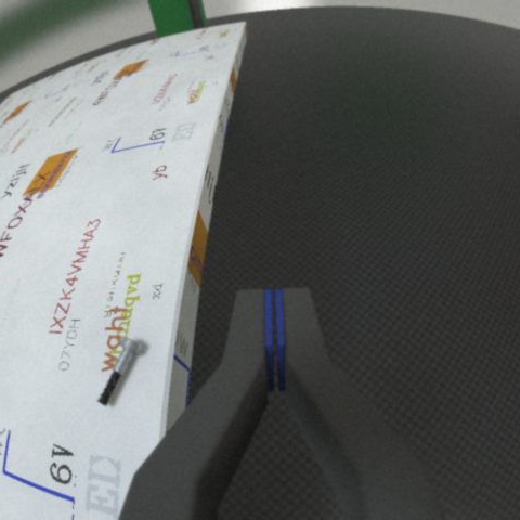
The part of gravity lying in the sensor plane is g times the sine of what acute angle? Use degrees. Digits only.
37

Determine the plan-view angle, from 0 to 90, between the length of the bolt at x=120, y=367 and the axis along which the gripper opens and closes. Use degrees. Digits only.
69

